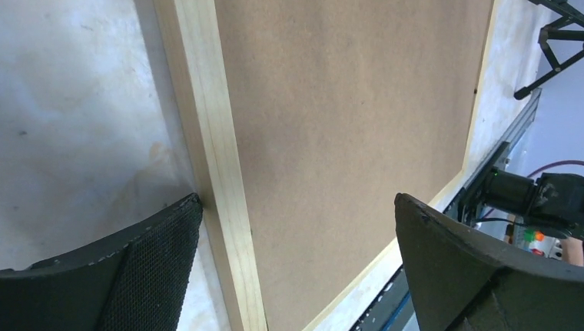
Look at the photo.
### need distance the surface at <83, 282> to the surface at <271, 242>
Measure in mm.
124 mm

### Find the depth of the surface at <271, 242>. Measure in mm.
186 mm

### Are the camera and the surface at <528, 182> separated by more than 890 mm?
no

